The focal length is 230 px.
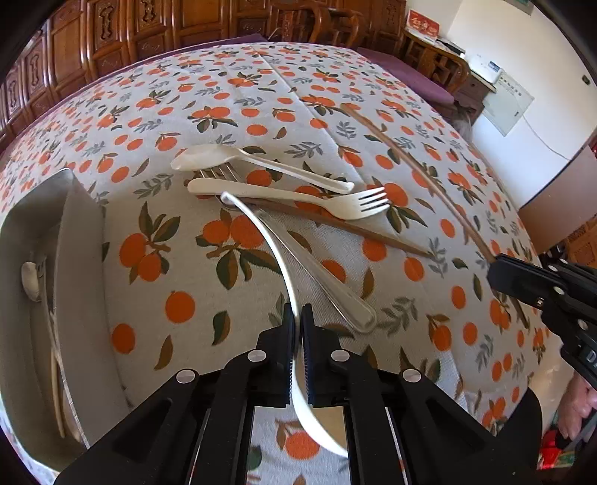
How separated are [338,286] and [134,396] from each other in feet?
0.515

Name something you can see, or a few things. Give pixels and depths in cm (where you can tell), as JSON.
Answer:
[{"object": "cream spoon", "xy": [231, 159], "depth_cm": 15.7}, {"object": "grey metal tray", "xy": [80, 261]}, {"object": "clear glossy fork", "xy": [317, 272]}, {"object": "cream fork", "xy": [298, 196], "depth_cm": 16.5}, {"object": "cream ladle", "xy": [288, 281], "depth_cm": 13.8}, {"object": "orange-printed cloth", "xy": [373, 93], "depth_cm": 29.8}]

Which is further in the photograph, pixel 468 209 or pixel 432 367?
pixel 468 209

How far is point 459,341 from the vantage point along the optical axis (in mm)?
145

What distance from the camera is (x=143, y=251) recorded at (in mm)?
138

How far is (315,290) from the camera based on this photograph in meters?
0.147

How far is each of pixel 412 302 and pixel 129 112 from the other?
397mm

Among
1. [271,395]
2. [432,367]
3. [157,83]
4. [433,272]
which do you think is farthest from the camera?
[157,83]

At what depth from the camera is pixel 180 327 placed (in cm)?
12.3

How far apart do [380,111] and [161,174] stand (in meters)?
0.292

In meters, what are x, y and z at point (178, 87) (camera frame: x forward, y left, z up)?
(0.237, 0.177, 0.245)

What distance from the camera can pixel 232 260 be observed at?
0.480 feet

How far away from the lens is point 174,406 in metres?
0.050

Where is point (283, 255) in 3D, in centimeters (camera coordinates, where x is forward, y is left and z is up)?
(15.3, 1.0, -0.1)

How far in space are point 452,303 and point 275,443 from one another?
6.72 inches

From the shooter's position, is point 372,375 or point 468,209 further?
point 468,209

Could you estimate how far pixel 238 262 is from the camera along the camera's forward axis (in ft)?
0.481

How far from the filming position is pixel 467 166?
0.852ft
